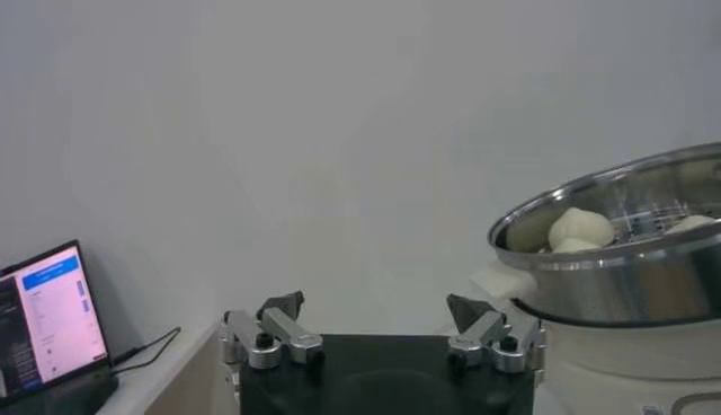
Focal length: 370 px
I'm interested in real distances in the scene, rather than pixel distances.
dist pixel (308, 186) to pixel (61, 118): 483 millimeters
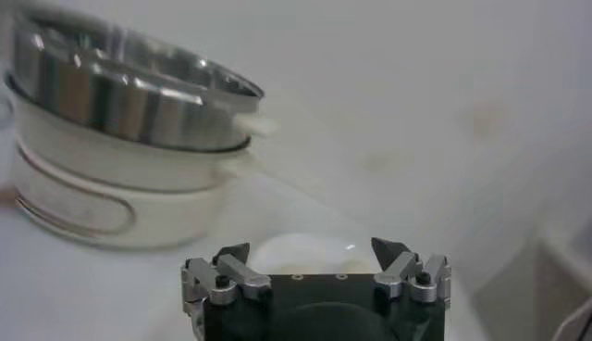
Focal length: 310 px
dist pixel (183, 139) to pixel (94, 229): 146 millimeters
